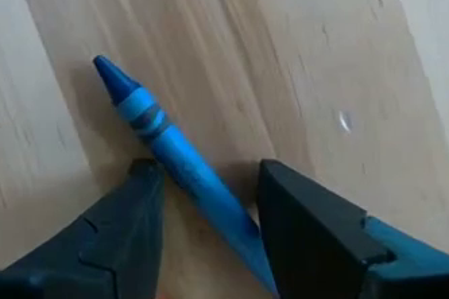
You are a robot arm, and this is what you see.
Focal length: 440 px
The blue crayon is located 21 millimetres from the end effector's fingertips.
